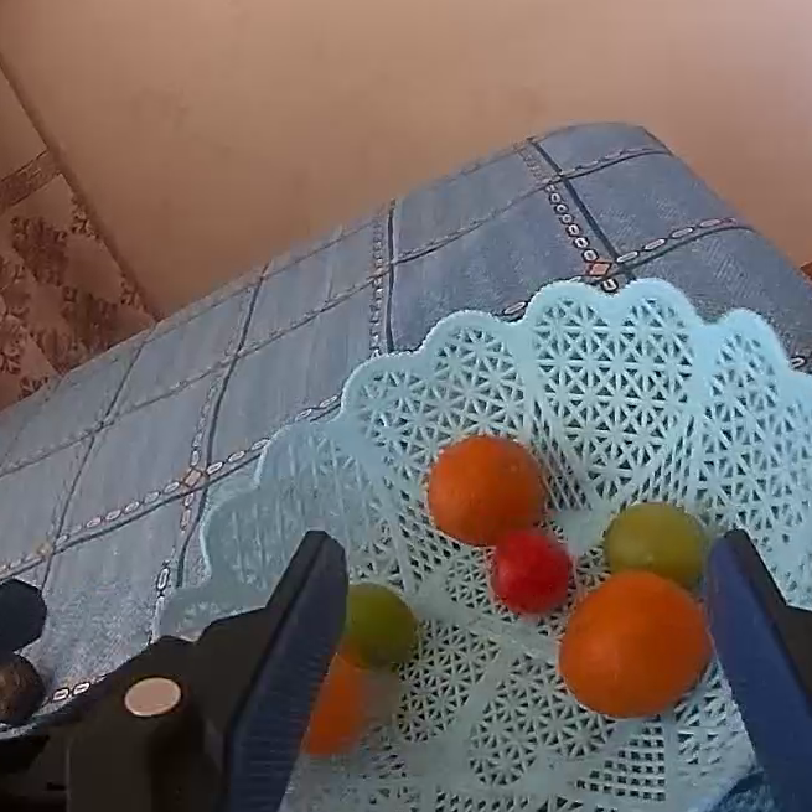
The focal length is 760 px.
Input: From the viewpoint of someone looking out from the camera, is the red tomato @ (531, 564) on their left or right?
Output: right
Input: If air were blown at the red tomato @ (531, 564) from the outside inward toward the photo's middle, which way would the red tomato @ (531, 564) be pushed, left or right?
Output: left
